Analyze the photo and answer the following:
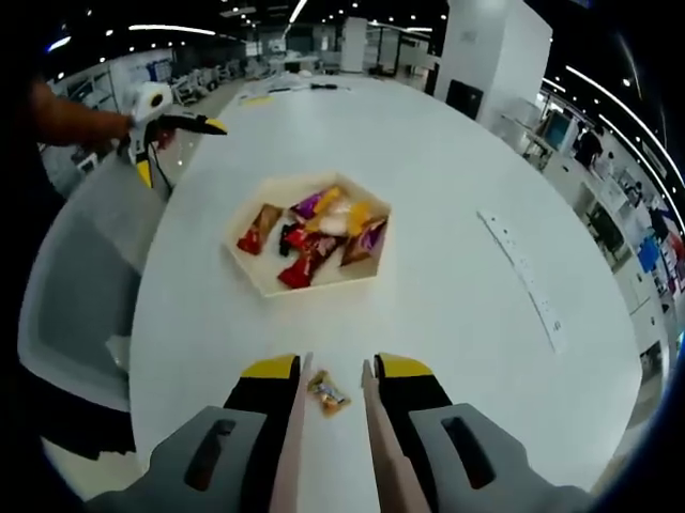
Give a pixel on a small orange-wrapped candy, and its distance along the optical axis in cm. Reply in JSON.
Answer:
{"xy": [328, 393], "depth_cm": 18.4}

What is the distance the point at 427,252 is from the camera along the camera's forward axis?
0.979 ft

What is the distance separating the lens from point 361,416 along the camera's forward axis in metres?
0.173

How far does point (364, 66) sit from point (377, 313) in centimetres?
690.8

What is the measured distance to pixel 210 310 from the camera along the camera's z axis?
0.227 m

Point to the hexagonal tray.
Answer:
(244, 260)

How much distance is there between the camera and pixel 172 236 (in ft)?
0.949

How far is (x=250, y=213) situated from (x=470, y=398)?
0.363 metres

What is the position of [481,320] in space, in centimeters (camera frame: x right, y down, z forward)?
(17.9, 7.9, 23.8)

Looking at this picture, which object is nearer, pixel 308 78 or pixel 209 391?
pixel 209 391

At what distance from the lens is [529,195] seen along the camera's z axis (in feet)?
1.505

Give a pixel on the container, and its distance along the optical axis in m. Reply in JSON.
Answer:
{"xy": [308, 237], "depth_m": 0.271}

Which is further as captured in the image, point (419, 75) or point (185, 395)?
point (419, 75)

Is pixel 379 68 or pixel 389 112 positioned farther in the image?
pixel 379 68

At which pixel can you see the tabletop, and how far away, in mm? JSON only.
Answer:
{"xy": [450, 203], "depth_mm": 374}

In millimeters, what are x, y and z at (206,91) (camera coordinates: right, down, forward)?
(-3446, -4328, 3916)

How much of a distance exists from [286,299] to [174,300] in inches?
5.86

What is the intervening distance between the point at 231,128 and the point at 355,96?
0.594 m

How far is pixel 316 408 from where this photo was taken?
0.176 meters

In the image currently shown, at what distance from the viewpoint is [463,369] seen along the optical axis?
0.201 m

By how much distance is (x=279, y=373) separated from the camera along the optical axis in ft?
0.273
